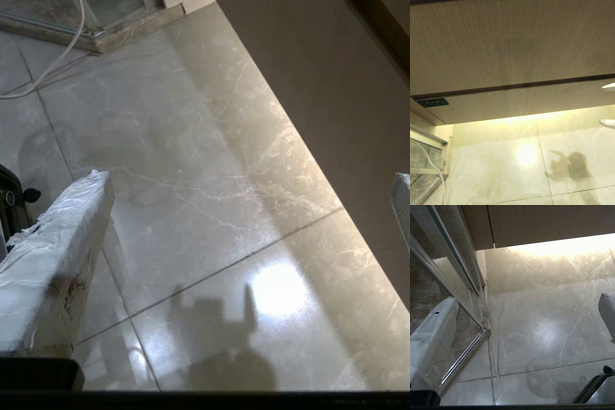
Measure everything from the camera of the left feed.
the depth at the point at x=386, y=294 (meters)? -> 0.678 meters
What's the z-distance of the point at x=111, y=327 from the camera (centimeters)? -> 72.4 centimeters
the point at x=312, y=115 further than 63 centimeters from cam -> no
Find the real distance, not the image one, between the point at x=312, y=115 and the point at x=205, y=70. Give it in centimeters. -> 44.7 centimeters
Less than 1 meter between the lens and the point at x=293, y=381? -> yes
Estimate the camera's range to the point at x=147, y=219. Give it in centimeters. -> 77.2 centimeters
